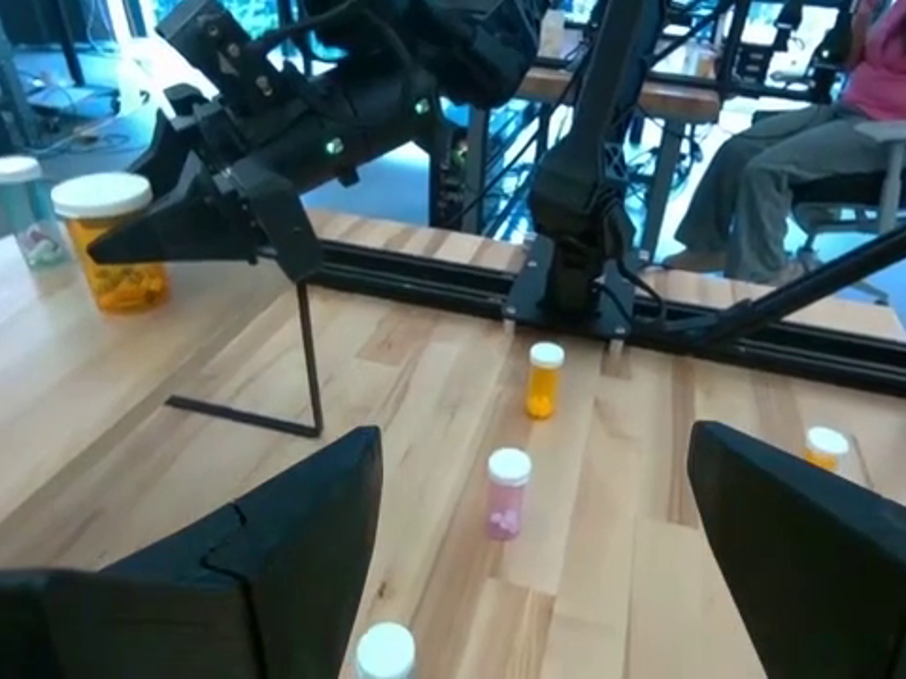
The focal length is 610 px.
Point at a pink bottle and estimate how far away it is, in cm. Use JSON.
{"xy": [508, 464], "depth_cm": 38.1}
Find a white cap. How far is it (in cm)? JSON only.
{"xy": [106, 195], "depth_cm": 30.9}
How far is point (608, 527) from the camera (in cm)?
42.1
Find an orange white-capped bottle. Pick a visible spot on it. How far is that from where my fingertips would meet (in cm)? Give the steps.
Where the fingertips would meet: at (536, 451), depth ≈ 11.0 cm
Orange white-capped bottle: at (546, 357), depth ≈ 48.5 cm
Ahead = object depth - fingertip depth = 48.5 - 11.0 = 37.5 cm
Right of the fingertips ≈ 4.3 cm
Down from the fingertips ≈ -0.9 cm
Straight-line distance = √(ahead² + right² + down²) = √(37.5² + 4.3² + (-0.9)²) = 37.8 cm
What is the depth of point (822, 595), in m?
0.072
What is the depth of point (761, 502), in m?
0.083
